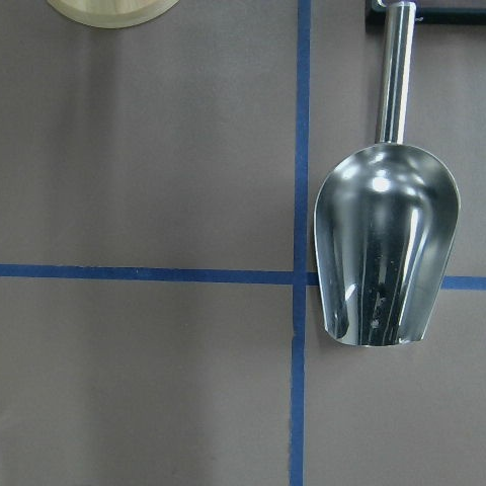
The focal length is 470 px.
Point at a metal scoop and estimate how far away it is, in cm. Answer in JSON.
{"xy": [384, 244], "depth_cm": 32.7}
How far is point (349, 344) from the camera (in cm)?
34.4
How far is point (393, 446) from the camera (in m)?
0.35
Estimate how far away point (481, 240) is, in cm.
35.6
